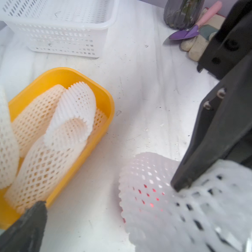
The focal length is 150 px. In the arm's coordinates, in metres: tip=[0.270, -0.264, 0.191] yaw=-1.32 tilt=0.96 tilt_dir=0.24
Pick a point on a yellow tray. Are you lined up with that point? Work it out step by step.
Yellow tray: at (110, 105)
Where the gripper would land if lowered vertically: (112, 209)
Error right in the image ≈ -0.003 m
Error up in the image ≈ 0.154 m
Image right, in the arm's axes = (cos(yaw), sin(yaw)) = (cos(-1.32), sin(-1.32)) = (0.248, -0.969)
Image up, in the arm's axes = (-sin(yaw), cos(yaw)) = (0.969, 0.248)
Move = error right × image right + error up × image up = -0.003 × (0.248, -0.969) + 0.154 × (0.969, 0.248) = (0.148, 0.041) m
Target = tip + move = (0.270, -0.264) + (0.148, 0.041) = (0.418, -0.223) m
Length of the move = √(0.148² + 0.041²) = 0.154 m
Lined up (within 0.02 m)? 0.154 ≥ 0.02, so no
